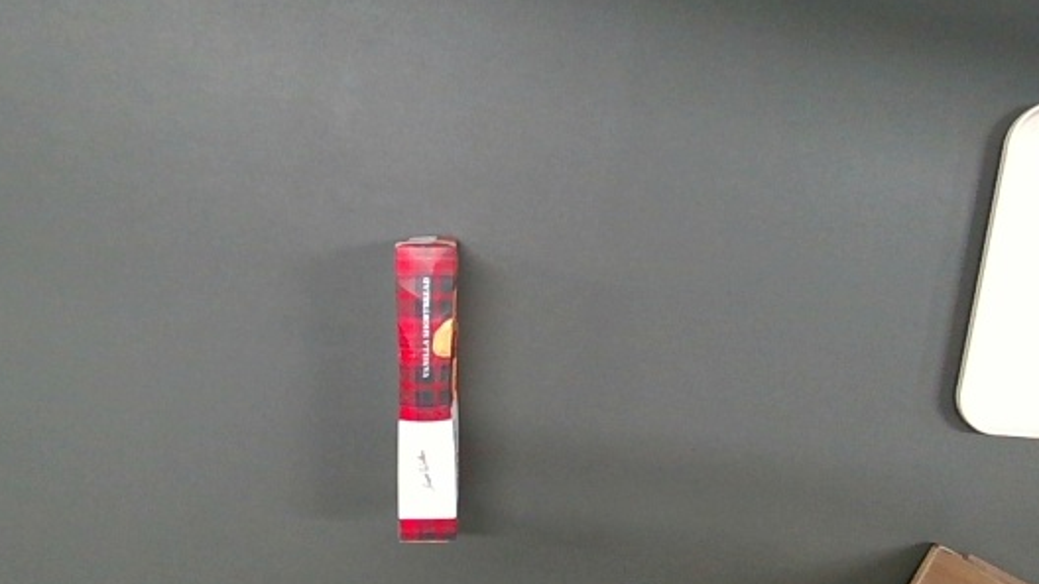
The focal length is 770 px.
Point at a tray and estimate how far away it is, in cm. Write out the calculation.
Position in the image: (1020, 270)
Opposite edges: (1012, 122), (1012, 437)
Size in the image = 437 - 122 = 315 px
True size ≈ 25.5 cm
Distance = focal length * true size / size in the image = 770 * 25.5 / 315 = 62.3 cm
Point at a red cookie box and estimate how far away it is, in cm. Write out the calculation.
Position in the image: (426, 384)
Opposite edges: (426, 238), (426, 539)
Size in the image = 539 - 238 = 301 px
True size ≈ 21.4 cm
Distance = focal length * true size / size in the image = 770 * 21.4 / 301 = 54.7 cm
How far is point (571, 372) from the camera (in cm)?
62.6
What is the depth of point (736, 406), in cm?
63.1
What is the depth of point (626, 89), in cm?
58.8
